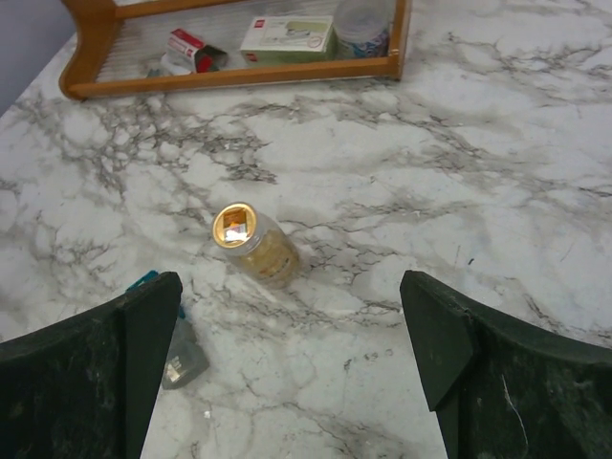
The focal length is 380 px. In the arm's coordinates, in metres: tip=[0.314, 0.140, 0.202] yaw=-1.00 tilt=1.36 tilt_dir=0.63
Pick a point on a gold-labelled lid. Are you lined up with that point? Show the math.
Gold-labelled lid: at (234, 224)
Going straight down, the gripper lands at: (362, 352)
Offset right in the picture ≈ -0.074 m
Offset up in the picture ≈ 0.082 m
Picture right, in the arm's axes = (cos(yaw), sin(yaw)) = (cos(-1.00), sin(-1.00)) = (0.540, -0.841)
Picture up, in the arm's axes = (-sin(yaw), cos(yaw)) = (0.841, 0.540)
Move = offset right · picture right + offset up · picture up = -0.074 · (0.540, -0.841) + 0.082 · (0.841, 0.540) = (0.029, 0.107) m
Goal = tip + move = (0.314, 0.140) + (0.029, 0.107) = (0.343, 0.247) m
Distance to move = √(0.029² + 0.107²) = 0.111 m
Lined up (within 0.02 m)? 0.111 ≥ 0.02, so no
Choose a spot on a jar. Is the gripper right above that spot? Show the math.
Jar: at (255, 246)
Going straight down, the gripper lands at: (362, 352)
Offset right in the picture ≈ -0.062 m
Offset up in the picture ≈ 0.068 m
Picture right, in the arm's axes = (cos(yaw), sin(yaw)) = (cos(-1.00), sin(-1.00)) = (0.540, -0.841)
Picture up, in the arm's axes = (-sin(yaw), cos(yaw)) = (0.841, 0.540)
Move = offset right · picture right + offset up · picture up = -0.062 · (0.540, -0.841) + 0.068 · (0.841, 0.540) = (0.024, 0.089) m
Goal = tip + move = (0.314, 0.140) + (0.024, 0.089) = (0.338, 0.229) m
Distance to move = √(0.024² + 0.089²) = 0.092 m
Lined up (within 0.02 m)? 0.092 ≥ 0.02, so no
